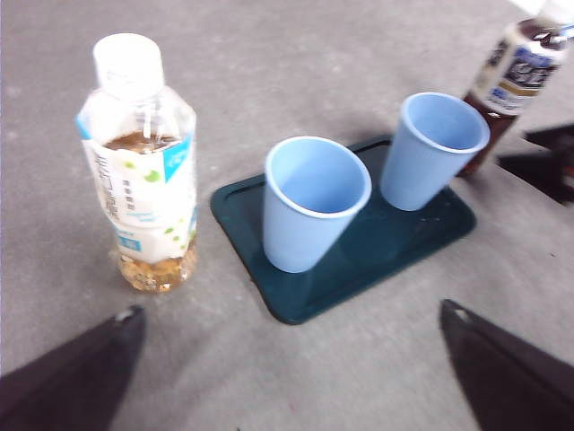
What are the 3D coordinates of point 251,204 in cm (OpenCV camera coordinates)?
(-4.4, -1.2, 42.2)

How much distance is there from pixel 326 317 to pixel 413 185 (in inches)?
6.49

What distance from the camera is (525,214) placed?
501mm

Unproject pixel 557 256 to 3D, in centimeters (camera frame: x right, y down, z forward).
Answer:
(30.3, 4.6, 47.0)

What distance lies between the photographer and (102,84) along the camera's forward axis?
0.204 metres

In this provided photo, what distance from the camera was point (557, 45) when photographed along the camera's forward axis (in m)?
0.378

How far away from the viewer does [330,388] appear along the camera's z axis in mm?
333

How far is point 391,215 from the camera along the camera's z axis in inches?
17.80

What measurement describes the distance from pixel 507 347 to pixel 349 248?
1.061 feet

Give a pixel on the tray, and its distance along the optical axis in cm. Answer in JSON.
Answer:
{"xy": [413, 243], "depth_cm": 43.4}

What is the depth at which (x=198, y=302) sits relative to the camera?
353 mm

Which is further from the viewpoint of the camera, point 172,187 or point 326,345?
point 326,345

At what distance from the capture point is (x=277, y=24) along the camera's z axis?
64.3cm

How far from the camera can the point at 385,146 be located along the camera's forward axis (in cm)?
52.1

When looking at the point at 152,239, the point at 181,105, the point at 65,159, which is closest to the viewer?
the point at 181,105

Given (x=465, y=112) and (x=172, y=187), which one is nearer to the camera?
(x=172, y=187)

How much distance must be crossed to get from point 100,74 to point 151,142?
0.137 feet

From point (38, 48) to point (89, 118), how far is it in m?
0.383
